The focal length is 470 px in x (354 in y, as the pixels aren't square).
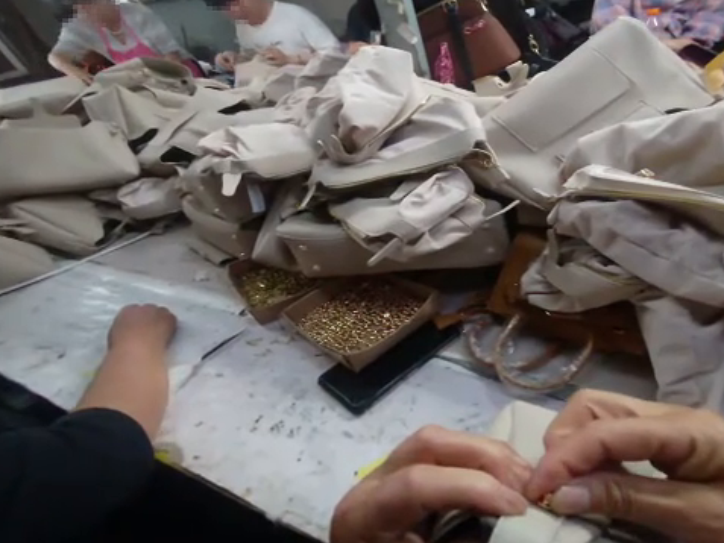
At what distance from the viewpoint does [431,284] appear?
61.6 centimetres

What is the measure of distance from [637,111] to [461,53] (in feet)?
1.549

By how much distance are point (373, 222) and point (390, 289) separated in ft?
0.634

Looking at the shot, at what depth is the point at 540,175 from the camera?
494mm

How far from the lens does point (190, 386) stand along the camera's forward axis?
64.1 centimetres

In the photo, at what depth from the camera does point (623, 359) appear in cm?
47.6

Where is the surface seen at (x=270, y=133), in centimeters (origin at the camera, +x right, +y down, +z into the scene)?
(-13.1, -26.5, 67.3)

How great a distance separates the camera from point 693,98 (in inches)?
18.64

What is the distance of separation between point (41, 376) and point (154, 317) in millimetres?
188

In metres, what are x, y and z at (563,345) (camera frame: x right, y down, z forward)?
(0.220, 0.104, 0.511)

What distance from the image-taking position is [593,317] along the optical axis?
461mm

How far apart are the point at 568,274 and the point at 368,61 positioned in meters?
0.418

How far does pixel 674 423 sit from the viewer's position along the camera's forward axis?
21.0 cm

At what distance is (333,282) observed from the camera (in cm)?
69.6

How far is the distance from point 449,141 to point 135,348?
0.503m

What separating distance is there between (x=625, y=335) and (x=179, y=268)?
734 millimetres

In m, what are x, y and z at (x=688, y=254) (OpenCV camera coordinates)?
(0.257, -0.017, 0.346)

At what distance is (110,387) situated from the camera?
60.1cm
